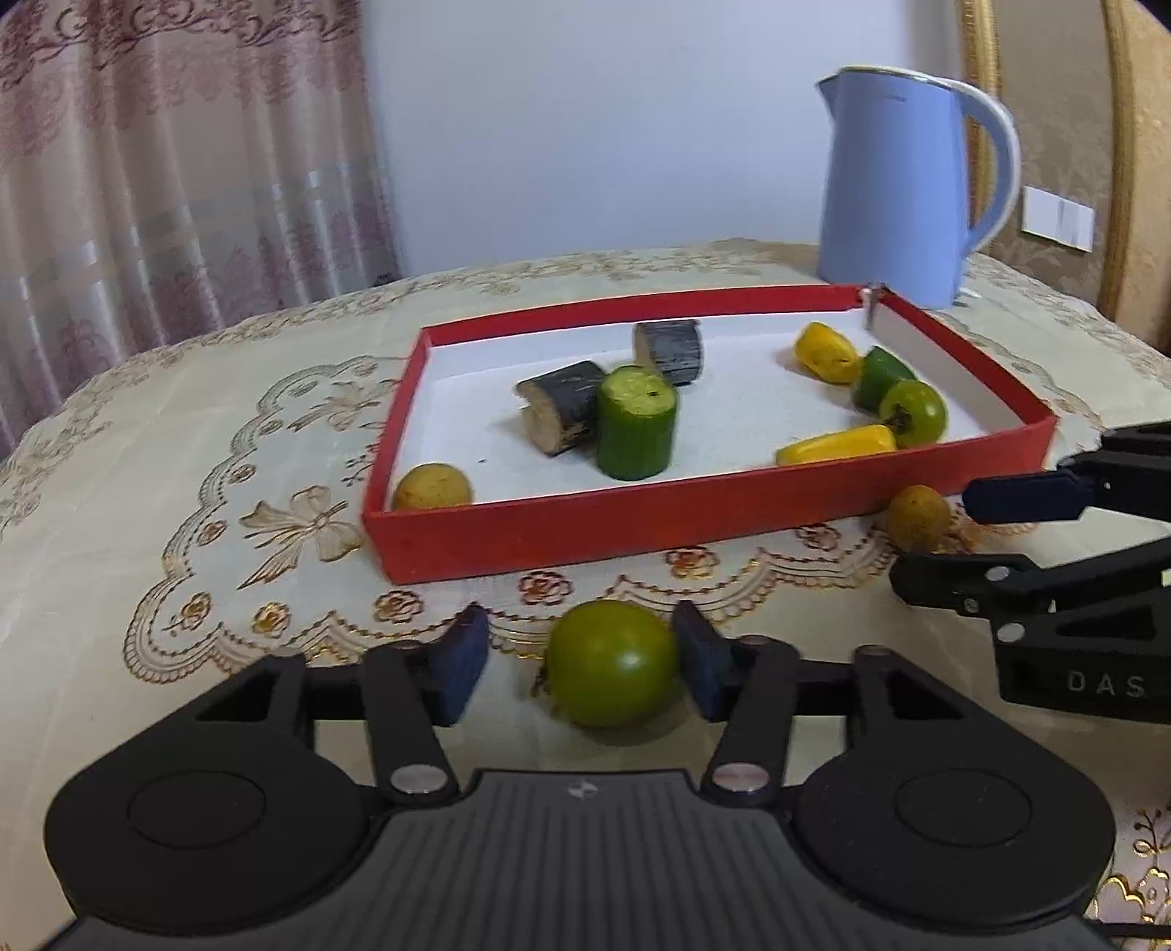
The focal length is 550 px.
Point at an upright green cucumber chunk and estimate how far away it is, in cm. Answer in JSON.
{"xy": [636, 423], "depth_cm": 21.7}
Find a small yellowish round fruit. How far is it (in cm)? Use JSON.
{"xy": [431, 488], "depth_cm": 19.7}
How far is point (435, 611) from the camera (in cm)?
18.5
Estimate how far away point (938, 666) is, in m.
0.144
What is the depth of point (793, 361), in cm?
31.9
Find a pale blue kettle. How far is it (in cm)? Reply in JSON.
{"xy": [900, 182], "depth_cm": 37.6}
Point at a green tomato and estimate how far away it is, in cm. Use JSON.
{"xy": [914, 412], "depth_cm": 22.0}
